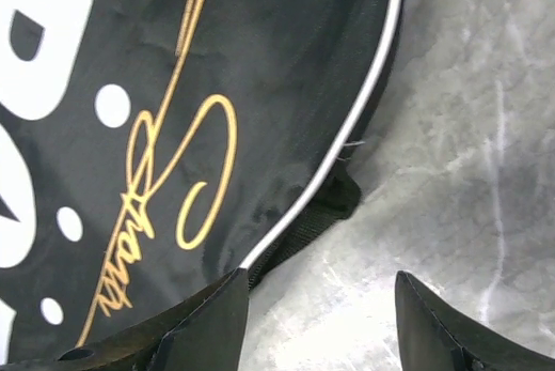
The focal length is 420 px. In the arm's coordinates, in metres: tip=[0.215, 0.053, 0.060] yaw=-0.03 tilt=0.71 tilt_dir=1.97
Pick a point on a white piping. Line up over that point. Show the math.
White piping: at (249, 258)
Where the gripper would land: (362, 243)
Error right in the picture ~ -0.041 m
Error up in the picture ~ -0.002 m
Picture right, in the arm's axes = (cos(yaw), sin(yaw)) = (cos(-0.03), sin(-0.03)) = (1.000, -0.030)
Picture up, in the arm's axes = (-sin(yaw), cos(yaw)) = (0.030, 1.000)
Move = error right * picture right + error up * picture up = -0.041 * (1.000, -0.030) + (-0.002) * (0.030, 1.000) = (-0.041, -0.001) m
Goal = tip + move = (0.215, 0.053) + (-0.041, -0.001) = (0.174, 0.052) m
Length of the move = sqrt((-0.041)**2 + (-0.001)**2) = 0.041 m
Lined up already (within 0.02 m)? 0.041 >= 0.02, so no
